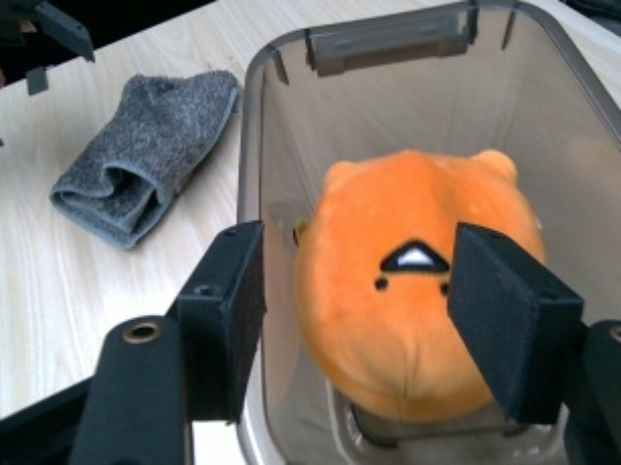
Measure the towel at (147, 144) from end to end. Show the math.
Physical size ≈ 16.8 cm
Opposite edges: (89, 229), (197, 75)
Size in pixels = sqrt((197 - 89)^2 + (229 - 75)^2) = 188 px
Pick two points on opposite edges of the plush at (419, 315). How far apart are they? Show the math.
Physical size ≈ 12.4 cm
Opposite edges: (419, 152), (419, 421)
Size in pixels = 421 - 152 = 269 px
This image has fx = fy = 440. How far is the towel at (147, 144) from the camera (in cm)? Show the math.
Distance from the camera = focal length * physical size / size in pixels = 440 * 16.8 / 188 = 39.3 cm
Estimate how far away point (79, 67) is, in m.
0.494
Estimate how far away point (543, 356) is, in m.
0.072
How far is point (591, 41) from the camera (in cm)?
40.2
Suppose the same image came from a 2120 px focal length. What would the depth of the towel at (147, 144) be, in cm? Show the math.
Distance from the camera = focal length * physical size / size in pixels = 2120 * 16.8 / 188 = 189.4 cm
